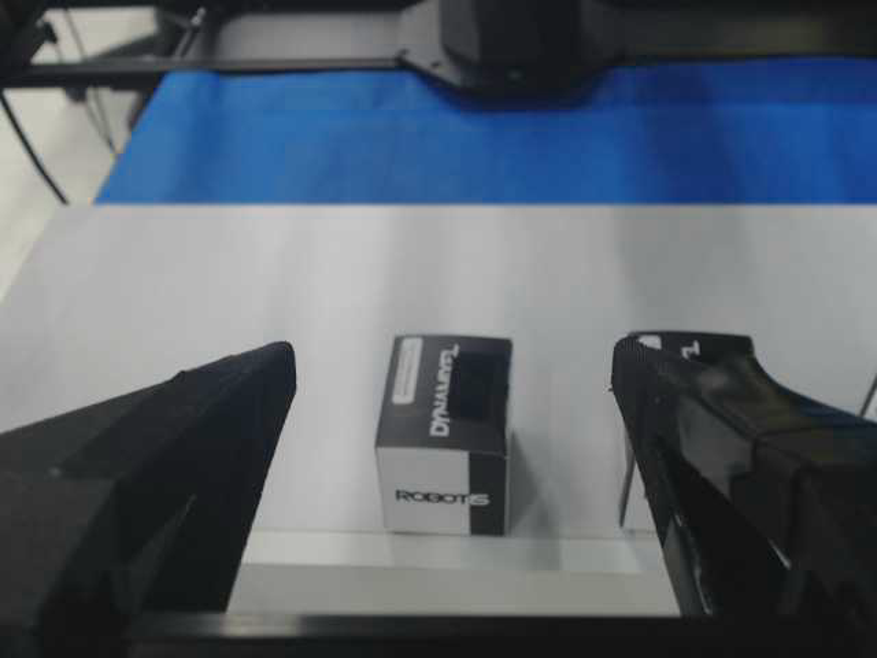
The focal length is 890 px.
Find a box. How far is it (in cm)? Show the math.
Pixel: (443, 431)
Edge pixels: (440, 532), (445, 336)
Apparent size = √((445 − 440)² + (532 − 336)²) = 196 px
Physical size ≈ 7.7 cm
Distance from the camera = focal length × physical size ÷ apparent size = 890 × 7.7 ÷ 196 = 35.0 cm
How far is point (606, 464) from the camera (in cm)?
37.5
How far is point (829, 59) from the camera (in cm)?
77.4
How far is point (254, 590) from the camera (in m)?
0.358
